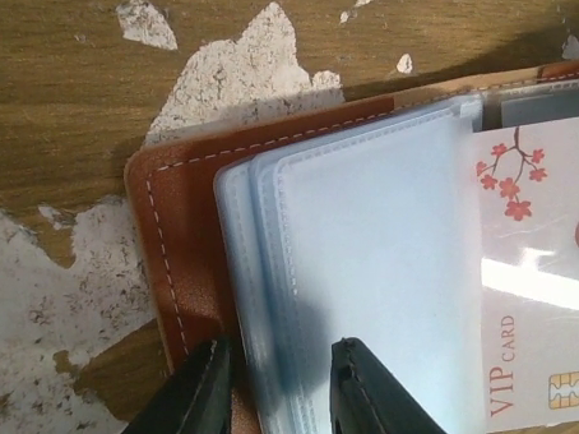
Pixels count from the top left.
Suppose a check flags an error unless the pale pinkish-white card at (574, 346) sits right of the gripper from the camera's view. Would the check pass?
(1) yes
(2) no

1

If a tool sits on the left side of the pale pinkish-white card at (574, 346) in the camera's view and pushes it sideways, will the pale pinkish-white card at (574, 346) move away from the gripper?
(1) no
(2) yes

2

